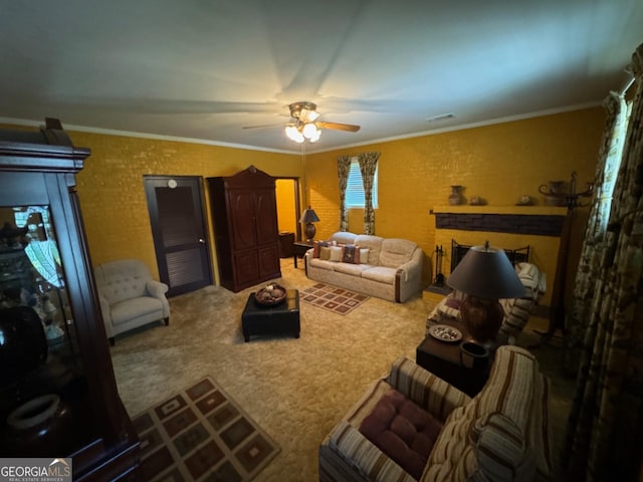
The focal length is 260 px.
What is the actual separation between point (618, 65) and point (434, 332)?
9.21 ft

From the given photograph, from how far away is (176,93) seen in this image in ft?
8.19

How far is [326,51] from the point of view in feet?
5.98

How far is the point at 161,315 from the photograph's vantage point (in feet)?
12.0

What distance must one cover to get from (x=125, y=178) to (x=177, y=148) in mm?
968

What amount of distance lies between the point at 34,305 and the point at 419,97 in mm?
3416

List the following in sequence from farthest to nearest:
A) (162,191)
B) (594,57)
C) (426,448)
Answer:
(162,191) > (594,57) > (426,448)

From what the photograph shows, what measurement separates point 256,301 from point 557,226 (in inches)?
163

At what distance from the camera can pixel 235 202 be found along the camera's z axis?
4.73 meters

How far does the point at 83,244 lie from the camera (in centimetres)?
91

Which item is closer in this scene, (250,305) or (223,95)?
(223,95)

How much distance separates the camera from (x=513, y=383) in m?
1.17

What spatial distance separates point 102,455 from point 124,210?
4.03 m

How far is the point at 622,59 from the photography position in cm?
211

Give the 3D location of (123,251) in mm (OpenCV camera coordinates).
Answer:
(-3177, 169, 4090)

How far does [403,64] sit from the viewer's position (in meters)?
2.06

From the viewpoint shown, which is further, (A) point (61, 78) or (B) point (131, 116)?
(B) point (131, 116)

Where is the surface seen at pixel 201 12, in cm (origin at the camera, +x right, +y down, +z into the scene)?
(-66, -125, 140)

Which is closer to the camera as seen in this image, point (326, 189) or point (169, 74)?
point (169, 74)

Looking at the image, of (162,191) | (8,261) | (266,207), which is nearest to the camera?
(8,261)

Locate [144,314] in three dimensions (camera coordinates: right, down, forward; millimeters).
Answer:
(-2426, 1010, 3494)

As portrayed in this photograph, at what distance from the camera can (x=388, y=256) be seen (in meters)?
4.99

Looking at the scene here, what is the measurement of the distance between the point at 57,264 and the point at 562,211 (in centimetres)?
476
